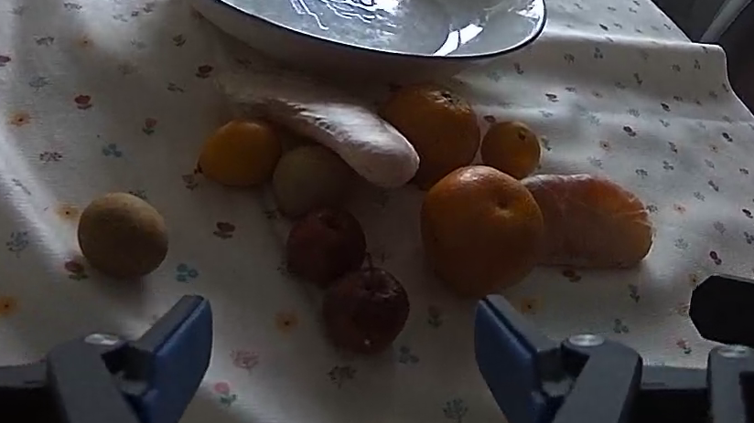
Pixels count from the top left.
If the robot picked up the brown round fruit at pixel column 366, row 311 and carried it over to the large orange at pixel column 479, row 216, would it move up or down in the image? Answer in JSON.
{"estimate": "up"}
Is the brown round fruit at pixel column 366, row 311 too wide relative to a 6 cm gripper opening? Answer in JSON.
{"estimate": false}
